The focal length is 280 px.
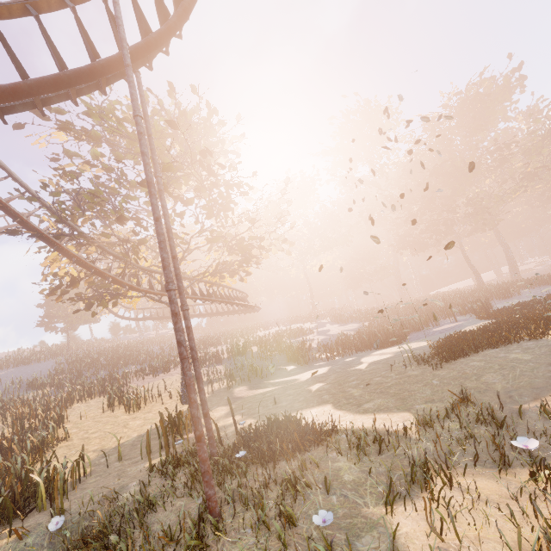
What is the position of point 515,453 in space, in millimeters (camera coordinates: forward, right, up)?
(4527, 3940, -2922)

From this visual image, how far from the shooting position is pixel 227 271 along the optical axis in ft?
73.3

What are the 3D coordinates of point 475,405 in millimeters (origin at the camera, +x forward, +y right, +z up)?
(6355, 4618, -3009)

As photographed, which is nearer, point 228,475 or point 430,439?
point 228,475

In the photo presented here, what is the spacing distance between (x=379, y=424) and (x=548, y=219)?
7829 cm

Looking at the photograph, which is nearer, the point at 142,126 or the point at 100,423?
the point at 142,126

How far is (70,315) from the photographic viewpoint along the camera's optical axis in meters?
46.8

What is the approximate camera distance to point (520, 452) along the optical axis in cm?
452

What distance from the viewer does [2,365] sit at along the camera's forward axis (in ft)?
132

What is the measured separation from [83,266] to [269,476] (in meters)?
14.7

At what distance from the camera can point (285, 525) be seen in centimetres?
359

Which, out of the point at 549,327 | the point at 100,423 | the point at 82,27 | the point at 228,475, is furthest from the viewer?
the point at 100,423

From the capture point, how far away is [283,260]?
50969 millimetres

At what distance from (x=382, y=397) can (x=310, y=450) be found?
3.61 metres

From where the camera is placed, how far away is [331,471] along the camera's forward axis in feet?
15.8

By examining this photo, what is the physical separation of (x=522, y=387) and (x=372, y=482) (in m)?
4.93

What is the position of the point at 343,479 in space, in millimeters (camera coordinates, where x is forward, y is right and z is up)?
(4516, 1108, -3351)

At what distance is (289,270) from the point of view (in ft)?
191

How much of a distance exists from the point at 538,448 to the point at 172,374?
24.1 m

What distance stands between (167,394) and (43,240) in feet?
38.0

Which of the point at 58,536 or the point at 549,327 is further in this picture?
the point at 549,327

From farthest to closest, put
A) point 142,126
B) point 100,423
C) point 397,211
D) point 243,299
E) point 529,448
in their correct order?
1. point 397,211
2. point 243,299
3. point 100,423
4. point 142,126
5. point 529,448

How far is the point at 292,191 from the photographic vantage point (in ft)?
161
